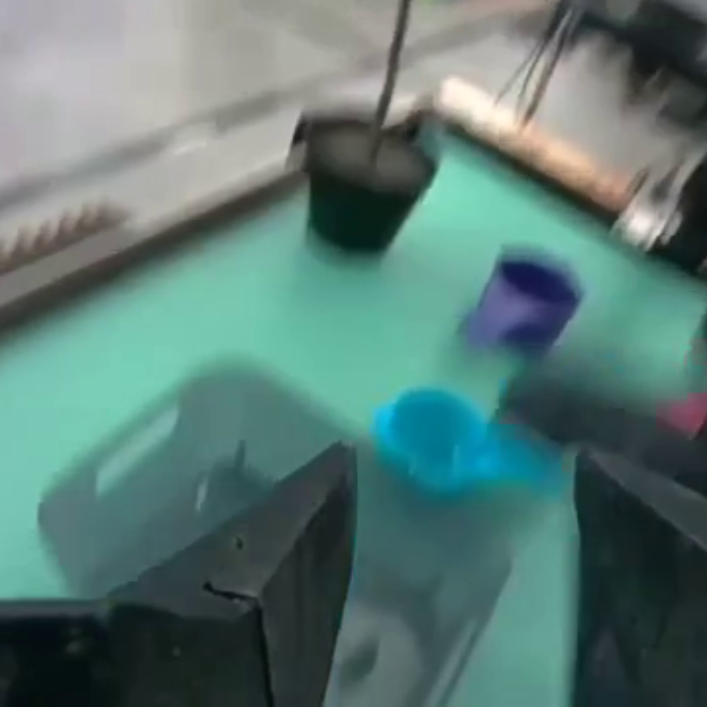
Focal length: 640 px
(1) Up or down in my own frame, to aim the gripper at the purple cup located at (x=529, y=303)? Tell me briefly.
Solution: It's down in the gripper's frame.
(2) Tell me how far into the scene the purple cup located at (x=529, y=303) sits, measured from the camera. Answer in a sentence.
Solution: The camera sees the purple cup located at (x=529, y=303) at a depth of 20.6 in.
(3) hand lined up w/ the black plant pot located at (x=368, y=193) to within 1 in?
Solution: No.
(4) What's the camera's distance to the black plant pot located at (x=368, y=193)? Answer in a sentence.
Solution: The distance between the lens and the black plant pot located at (x=368, y=193) is 20.6 in.
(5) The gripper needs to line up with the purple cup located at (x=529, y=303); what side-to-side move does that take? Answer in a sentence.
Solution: The arm's lateral step to align the jaws with the purple cup located at (x=529, y=303) is 3.4 in to the right.
